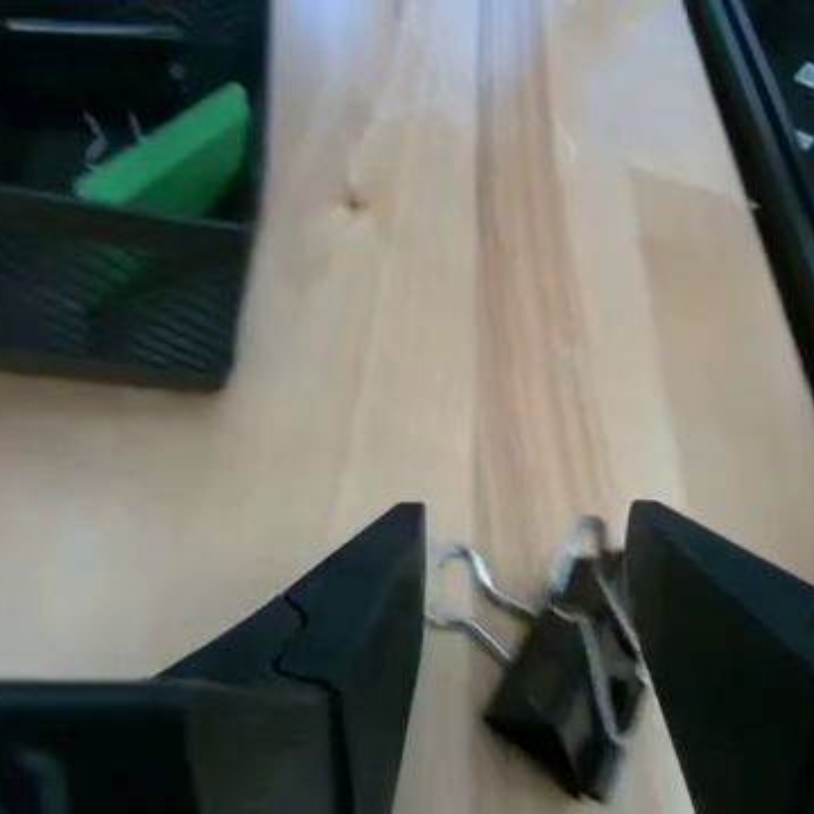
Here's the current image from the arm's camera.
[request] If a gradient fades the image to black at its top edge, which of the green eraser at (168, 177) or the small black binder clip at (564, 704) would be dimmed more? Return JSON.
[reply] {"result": "the green eraser"}
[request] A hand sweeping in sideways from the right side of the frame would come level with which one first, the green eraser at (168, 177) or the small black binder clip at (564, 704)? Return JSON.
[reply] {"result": "the small black binder clip"}
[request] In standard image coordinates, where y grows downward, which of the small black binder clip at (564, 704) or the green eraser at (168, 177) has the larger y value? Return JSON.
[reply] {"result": "the small black binder clip"}
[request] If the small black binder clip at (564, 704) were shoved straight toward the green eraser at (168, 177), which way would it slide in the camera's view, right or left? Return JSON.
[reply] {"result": "left"}
